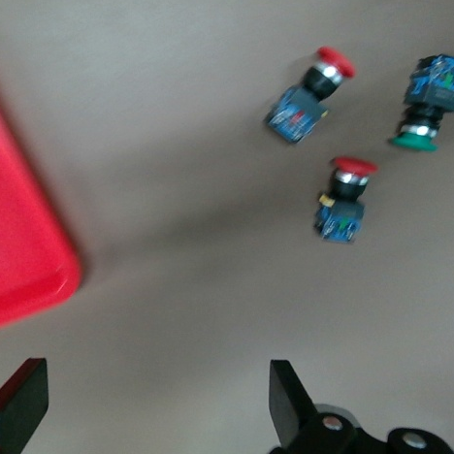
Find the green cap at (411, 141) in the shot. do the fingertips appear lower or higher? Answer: Lower
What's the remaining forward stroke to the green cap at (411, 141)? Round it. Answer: 0.18 meters
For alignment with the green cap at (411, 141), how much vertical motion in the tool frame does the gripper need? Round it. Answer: Up: 0.12 meters
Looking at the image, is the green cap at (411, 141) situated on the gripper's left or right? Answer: Right
